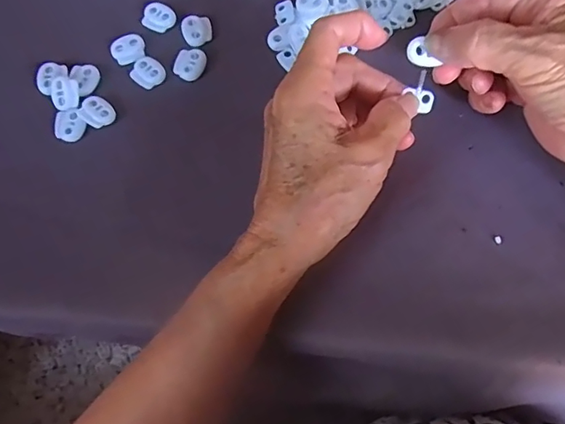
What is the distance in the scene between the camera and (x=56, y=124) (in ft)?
1.05

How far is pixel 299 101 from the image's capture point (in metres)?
0.24

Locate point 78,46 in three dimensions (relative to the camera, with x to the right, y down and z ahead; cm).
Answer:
(-13.9, -11.2, 33.8)

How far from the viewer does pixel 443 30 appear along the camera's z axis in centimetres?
26.2

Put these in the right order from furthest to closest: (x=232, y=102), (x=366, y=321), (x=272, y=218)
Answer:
1. (x=232, y=102)
2. (x=366, y=321)
3. (x=272, y=218)

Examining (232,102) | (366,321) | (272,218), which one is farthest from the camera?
(232,102)

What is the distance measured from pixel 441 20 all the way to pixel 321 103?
0.299 ft

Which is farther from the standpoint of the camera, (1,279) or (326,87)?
(1,279)

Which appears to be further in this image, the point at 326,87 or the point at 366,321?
the point at 366,321

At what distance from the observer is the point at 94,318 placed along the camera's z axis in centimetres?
29.3

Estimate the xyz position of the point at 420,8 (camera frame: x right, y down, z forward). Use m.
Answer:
(0.092, -0.136, 0.334)

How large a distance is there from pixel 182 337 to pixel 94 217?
113 mm

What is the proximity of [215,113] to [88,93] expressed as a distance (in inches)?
3.32

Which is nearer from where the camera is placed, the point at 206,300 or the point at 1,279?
the point at 206,300

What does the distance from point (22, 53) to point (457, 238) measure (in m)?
0.31

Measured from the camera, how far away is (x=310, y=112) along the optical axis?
0.24m

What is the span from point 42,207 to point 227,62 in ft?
0.49

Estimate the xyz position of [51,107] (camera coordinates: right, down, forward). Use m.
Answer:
(-0.150, -0.068, 0.324)

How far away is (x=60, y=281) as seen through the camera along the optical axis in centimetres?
30.0

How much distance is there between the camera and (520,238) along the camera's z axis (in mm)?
290

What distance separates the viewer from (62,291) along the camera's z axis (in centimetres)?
29.9

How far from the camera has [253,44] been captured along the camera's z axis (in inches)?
13.10

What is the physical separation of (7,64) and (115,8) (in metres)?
0.08
